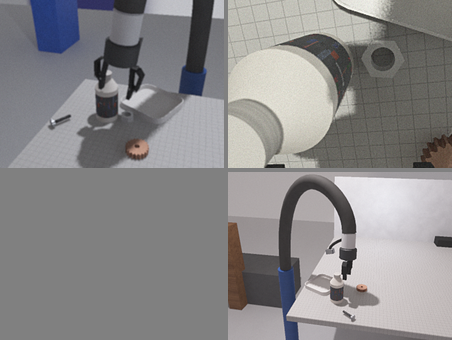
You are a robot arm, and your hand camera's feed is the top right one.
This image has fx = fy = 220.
- Tell me by how much the nut near (386,69) is farther from the camera than the bottle near (274,106).
Options: 388 mm | 152 mm | 243 mm | 95 mm
- 95 mm
- Looking at this photo, what's the depth of the spot at (426,101)?
Options: 327 mm | 511 mm | 799 mm | 209 mm
- 209 mm
- How much distance separates the camera from the spot at (427,58)?
Options: 324 mm | 196 mm
- 196 mm
- Is the distance from the camera to the spot at (268,50) smaller than the distance from the camera to the spot at (376,64)?
Options: Yes | No
- Yes
- Check if the spot at (424,20) is closer to camera than the spot at (429,127).
Options: Yes | No
- Yes
